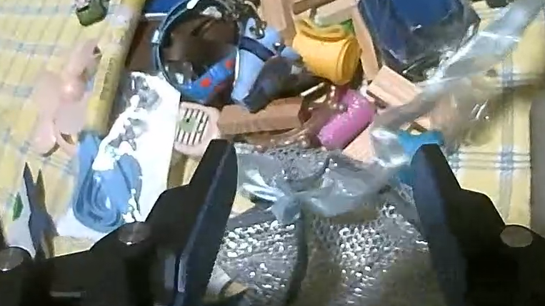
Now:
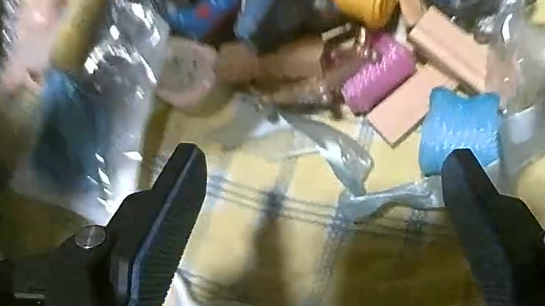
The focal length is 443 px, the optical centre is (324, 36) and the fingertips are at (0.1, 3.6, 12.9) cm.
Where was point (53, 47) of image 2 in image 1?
[84, 114]
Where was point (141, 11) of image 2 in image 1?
[155, 82]
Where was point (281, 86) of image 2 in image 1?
[270, 137]
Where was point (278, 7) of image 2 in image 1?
[263, 76]
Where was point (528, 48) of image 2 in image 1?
[463, 93]
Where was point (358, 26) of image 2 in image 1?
[328, 84]
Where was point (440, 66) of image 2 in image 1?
[395, 112]
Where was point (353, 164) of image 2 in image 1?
[331, 189]
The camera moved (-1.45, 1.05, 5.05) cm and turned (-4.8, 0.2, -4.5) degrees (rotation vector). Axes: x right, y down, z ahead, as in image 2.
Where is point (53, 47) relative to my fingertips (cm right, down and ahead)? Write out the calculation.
In image 1: (84, 114)
Lens distortion: too large to triangulate
Estimated depth: about 18.2 cm
Right of the camera: about -12.9 cm
Down from the camera: about 0.5 cm
Offset = (right, down, depth) - fingertips = (-12.9, 0.5, 18.2) - (0.1, 3.6, 12.9) = (-13.0, -3.1, 5.3) cm
Between the fingers? no
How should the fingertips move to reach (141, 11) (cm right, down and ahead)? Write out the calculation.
In image 1: (155, 82)
Lens distortion: too large to triangulate
Estimated depth: about 20.8 cm
Right of the camera: about -9.2 cm
Down from the camera: about -1.3 cm
Offset = (right, down, depth) - fingertips = (-9.2, -1.3, 20.8) - (0.1, 3.6, 12.9) = (-9.3, -4.9, 7.9) cm
Between the fingers? no
